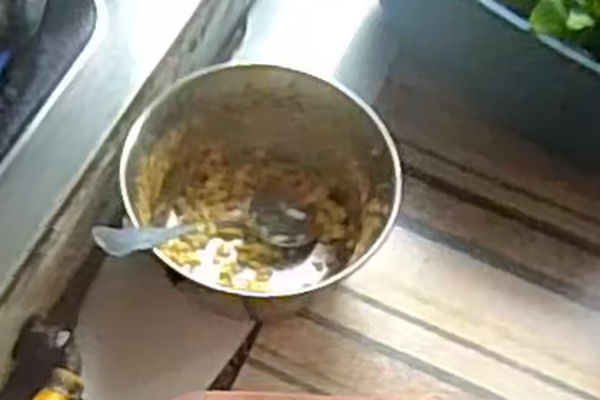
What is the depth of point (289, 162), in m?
0.587
